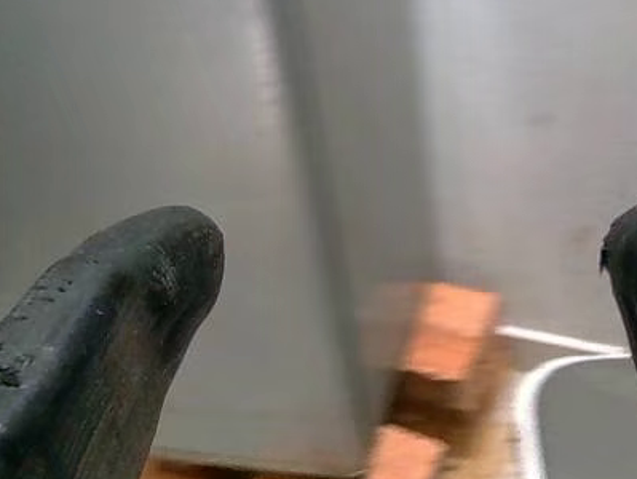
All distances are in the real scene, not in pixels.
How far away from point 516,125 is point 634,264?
2.658 ft

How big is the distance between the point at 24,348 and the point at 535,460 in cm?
49.7

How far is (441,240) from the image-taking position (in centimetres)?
99.2

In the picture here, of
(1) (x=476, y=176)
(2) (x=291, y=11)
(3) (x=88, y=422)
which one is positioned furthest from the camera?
(1) (x=476, y=176)

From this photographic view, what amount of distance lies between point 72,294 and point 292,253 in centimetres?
48.2

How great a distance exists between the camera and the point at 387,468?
2.542 ft

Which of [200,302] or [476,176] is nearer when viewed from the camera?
[200,302]

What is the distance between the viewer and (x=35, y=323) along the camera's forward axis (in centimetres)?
6.6

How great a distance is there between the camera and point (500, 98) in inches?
33.10

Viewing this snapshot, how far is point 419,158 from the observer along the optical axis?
33.40 inches

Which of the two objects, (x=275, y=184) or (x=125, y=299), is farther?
(x=275, y=184)

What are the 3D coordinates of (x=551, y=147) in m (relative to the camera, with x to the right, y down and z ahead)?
(0.313, -0.123, 0.848)

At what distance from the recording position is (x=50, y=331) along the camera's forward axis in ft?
0.21

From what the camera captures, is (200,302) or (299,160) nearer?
(200,302)

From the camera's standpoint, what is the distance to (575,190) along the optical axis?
2.837 feet

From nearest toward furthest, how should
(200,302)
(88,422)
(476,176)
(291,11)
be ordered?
(88,422) < (200,302) < (291,11) < (476,176)

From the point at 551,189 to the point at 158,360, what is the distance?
870 millimetres

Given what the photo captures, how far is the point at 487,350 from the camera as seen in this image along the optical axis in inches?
36.28

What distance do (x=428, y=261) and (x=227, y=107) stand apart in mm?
511

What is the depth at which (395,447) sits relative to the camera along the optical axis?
31.33 inches

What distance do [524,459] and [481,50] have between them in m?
0.53

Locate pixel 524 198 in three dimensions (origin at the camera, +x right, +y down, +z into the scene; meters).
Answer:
(0.292, -0.058, 0.901)

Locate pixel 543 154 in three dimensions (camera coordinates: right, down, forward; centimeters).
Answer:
(30.5, -11.6, 85.7)
